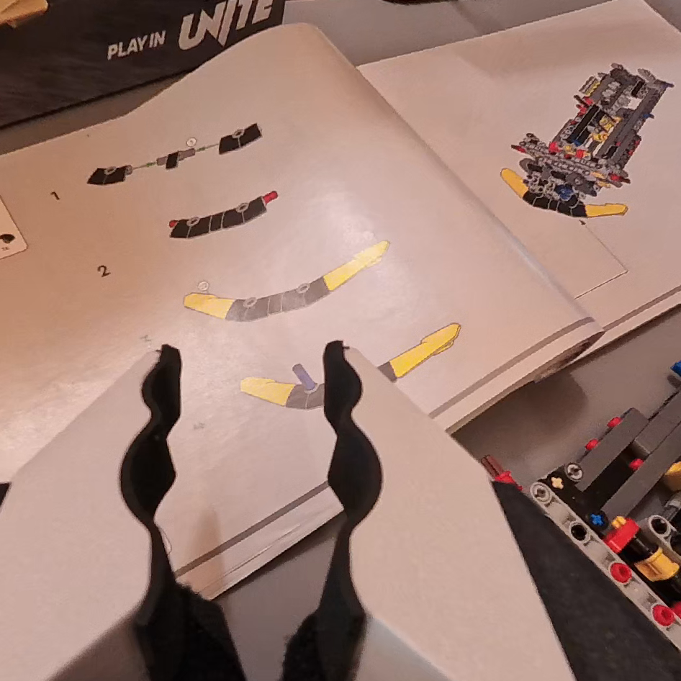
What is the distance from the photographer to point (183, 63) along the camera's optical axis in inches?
11.72

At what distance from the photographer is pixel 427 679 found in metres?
0.063

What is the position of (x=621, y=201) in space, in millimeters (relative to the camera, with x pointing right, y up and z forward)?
(137, 65, 328)

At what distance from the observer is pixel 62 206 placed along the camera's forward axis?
236 millimetres

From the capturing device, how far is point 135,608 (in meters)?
0.066

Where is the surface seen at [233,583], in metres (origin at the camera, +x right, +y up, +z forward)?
(-0.034, -0.078, 0.172)

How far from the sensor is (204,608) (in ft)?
0.547

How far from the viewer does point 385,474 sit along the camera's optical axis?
0.096 m

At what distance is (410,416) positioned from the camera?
11.2 cm

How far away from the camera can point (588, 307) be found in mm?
278

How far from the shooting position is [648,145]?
0.361 m
